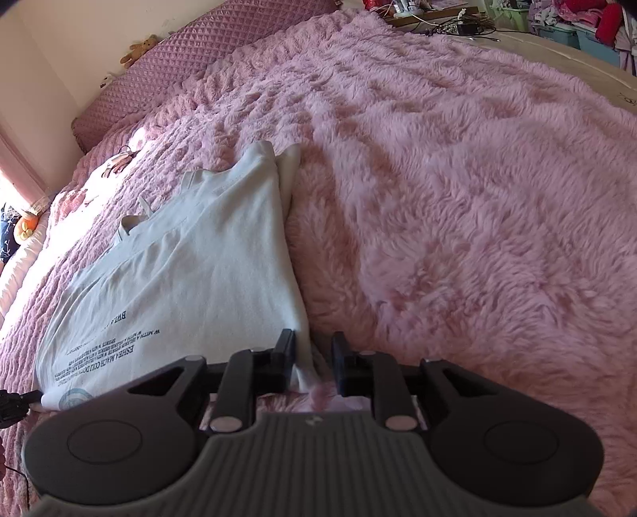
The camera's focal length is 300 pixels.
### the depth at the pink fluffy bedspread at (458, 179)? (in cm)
18.4 cm.

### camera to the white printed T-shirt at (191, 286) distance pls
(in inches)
7.7 in.

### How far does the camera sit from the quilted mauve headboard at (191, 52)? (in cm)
131.6 cm.

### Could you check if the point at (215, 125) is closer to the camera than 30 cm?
No.

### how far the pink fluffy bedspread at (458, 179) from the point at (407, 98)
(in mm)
186 mm.

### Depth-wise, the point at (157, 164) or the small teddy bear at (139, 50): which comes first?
The point at (157, 164).

